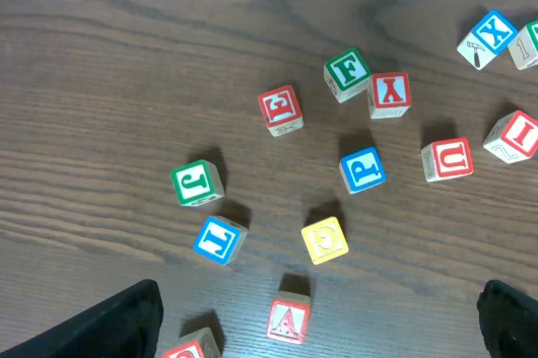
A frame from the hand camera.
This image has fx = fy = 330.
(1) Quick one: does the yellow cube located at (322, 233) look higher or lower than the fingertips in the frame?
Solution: The yellow cube located at (322, 233) is higher in the frame.
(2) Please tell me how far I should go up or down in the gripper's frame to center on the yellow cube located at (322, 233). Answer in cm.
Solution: In the end effector's frame, the vertical correction needed to align with the yellow cube located at (322, 233) is 7.9 cm down.
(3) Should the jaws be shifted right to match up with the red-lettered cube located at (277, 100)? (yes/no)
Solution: no
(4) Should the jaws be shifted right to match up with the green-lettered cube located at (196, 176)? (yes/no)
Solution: no
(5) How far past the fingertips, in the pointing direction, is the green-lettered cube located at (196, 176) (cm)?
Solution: 17.0 cm along the approach axis.
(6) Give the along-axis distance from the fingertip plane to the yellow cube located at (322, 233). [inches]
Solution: Estimated 5.8 in.
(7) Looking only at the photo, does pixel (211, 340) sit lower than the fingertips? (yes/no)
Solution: Yes.
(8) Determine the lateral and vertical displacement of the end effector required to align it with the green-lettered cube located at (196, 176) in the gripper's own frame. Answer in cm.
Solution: You'd move 9.7 cm to the left and 4.0 cm down.
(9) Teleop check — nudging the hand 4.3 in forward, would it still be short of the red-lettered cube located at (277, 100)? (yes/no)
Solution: yes
